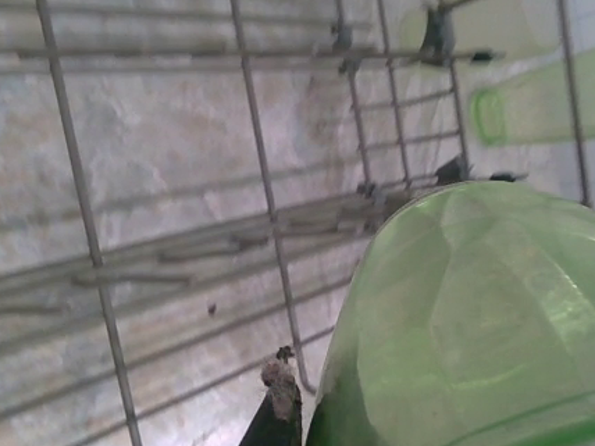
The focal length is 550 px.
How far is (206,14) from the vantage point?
0.344 m

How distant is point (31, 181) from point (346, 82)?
246 mm

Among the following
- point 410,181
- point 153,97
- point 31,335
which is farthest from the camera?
point 410,181

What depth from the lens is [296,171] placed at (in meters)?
0.387

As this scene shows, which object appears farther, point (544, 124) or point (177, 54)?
point (544, 124)

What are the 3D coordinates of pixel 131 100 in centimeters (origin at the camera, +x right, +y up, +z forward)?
(-9.4, 6.9, 30.9)

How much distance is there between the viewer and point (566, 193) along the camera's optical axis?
67.5cm

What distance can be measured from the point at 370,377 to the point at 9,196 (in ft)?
0.789

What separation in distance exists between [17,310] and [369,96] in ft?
0.985

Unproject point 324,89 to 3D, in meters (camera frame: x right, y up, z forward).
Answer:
(0.021, 0.101, 0.410)

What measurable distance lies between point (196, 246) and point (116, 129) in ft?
0.269

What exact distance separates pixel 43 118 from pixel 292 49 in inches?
7.22

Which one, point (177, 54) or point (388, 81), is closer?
point (177, 54)

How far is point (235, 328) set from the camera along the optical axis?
0.346m

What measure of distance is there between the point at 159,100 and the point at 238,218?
0.287ft

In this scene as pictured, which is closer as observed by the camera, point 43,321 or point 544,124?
point 43,321

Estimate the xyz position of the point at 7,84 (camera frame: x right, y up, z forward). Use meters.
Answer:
(-0.142, 0.068, 0.268)

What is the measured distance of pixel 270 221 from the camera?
1.211ft

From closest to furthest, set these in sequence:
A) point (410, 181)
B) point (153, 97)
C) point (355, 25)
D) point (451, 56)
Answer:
point (153, 97) < point (451, 56) < point (355, 25) < point (410, 181)

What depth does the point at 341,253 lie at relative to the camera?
412 millimetres

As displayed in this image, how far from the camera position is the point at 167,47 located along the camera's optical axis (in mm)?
325

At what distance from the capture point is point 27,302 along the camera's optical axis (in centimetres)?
27.0

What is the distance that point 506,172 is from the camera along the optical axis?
0.582m
